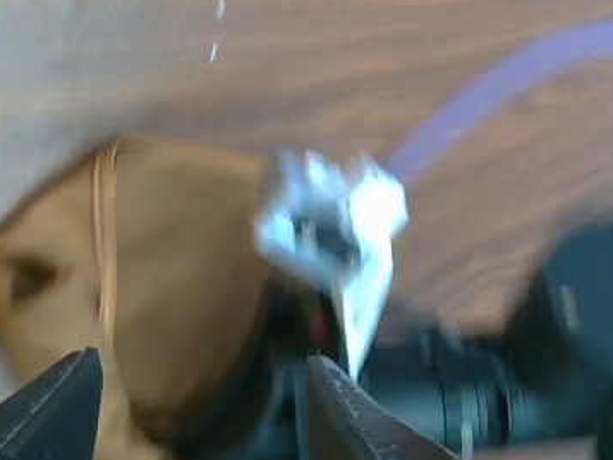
From the camera, how far is the point at <131, 38>? [centimeters] Around 27.7cm.
Tell me the distance from the viewpoint to the point at <522, 230>. [centimeters] Around 50.0cm.
Range to the point at <323, 316>? [centimeters] Around 26.6cm.
